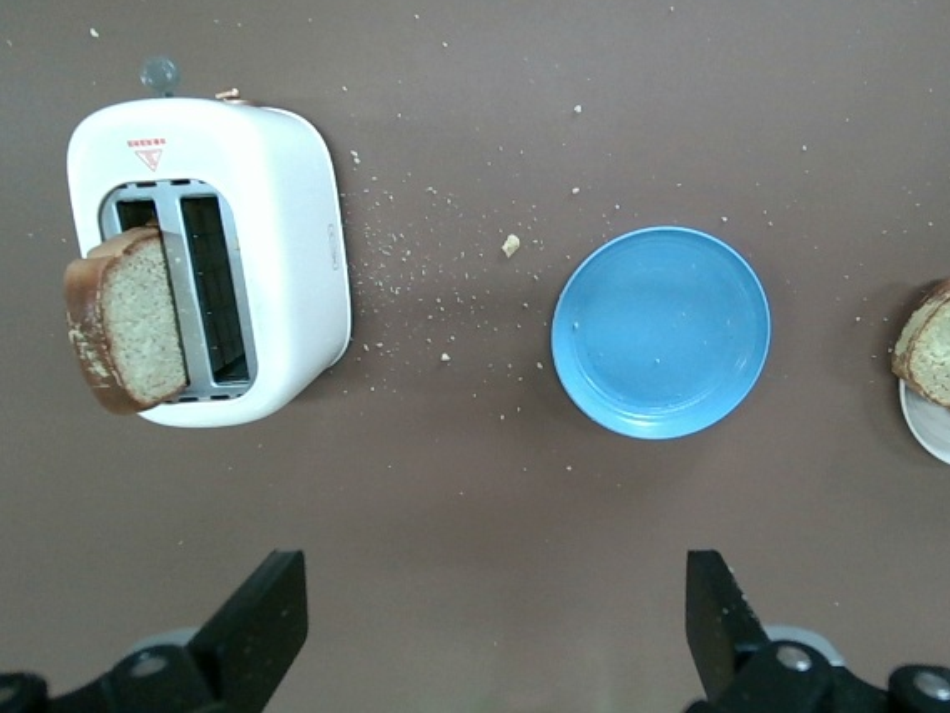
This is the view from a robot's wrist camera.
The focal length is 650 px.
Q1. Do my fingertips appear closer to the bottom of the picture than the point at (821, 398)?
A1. yes

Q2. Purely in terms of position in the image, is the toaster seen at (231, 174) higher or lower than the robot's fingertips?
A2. higher

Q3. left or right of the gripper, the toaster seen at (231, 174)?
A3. left

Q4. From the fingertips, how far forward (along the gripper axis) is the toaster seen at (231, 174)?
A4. roughly 258 millimeters

